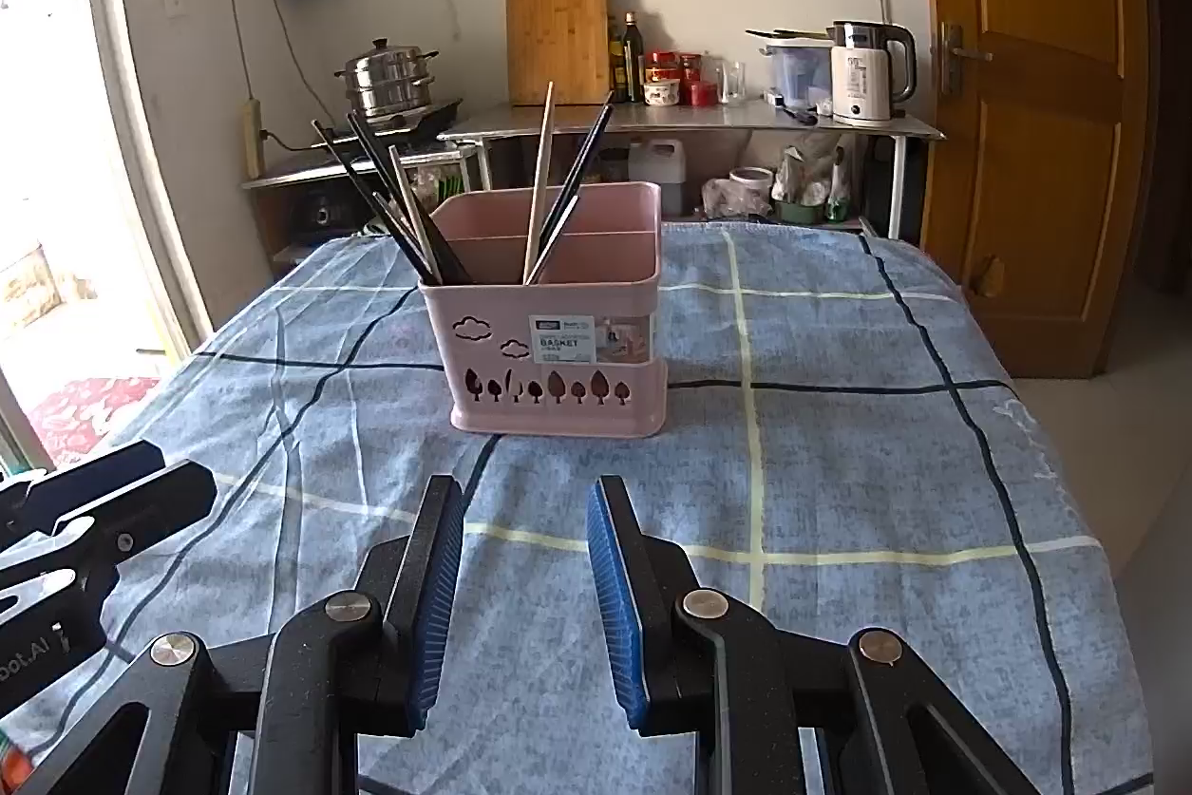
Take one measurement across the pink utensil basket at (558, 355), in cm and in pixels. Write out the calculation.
True size ~ 13.9 cm
Edge pixels: (430, 316), (656, 309)
Apparent size = sqrt((656 - 430)**2 + (316 - 309)**2) = 226 px
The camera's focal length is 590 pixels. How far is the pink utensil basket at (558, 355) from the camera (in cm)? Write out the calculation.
Distance = focal length * true size / apparent size = 590 * 13.9 / 226 = 36.3 cm
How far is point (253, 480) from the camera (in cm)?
37.8
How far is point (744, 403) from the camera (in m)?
0.380
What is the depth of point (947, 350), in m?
0.380
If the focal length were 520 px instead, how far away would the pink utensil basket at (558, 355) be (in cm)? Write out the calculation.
Distance = focal length * true size / apparent size = 520 * 13.9 / 226 = 32.0 cm
